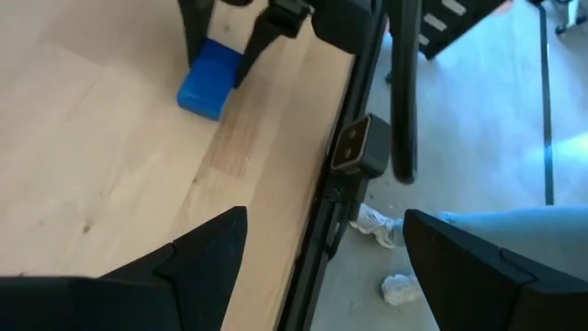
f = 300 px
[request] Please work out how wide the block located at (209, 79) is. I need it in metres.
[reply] 0.034 m.
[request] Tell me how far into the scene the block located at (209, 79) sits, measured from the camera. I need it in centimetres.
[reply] 23.8 cm.
